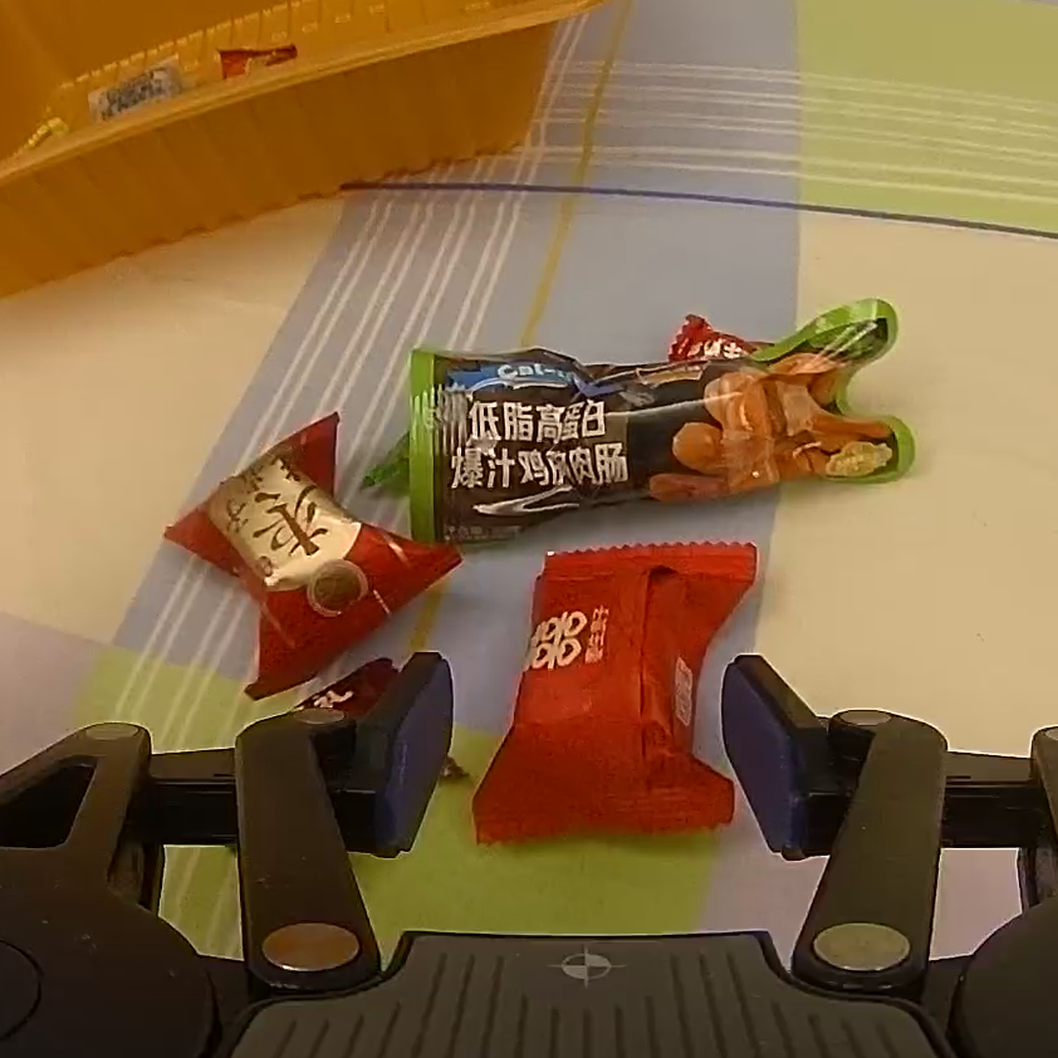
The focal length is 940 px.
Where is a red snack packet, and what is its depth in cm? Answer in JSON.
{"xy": [597, 747], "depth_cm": 16.2}
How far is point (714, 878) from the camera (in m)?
0.166
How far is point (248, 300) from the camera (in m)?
0.283
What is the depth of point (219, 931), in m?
0.162
